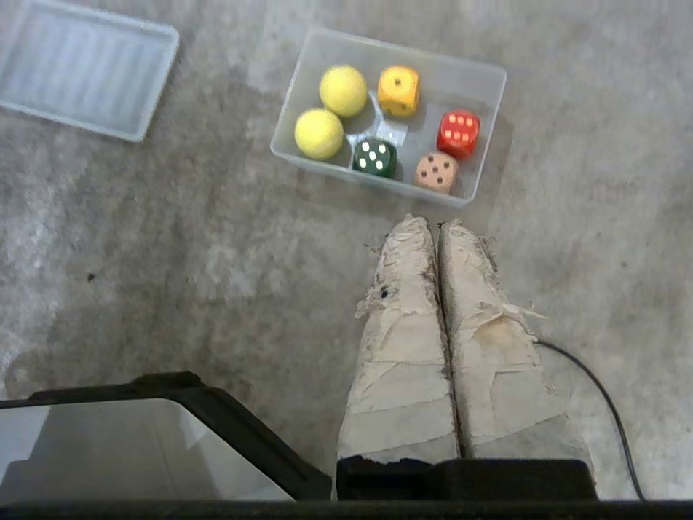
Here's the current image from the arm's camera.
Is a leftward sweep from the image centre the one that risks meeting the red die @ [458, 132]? No.
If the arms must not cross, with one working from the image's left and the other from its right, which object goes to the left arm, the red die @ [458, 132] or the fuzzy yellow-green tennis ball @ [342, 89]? The fuzzy yellow-green tennis ball.
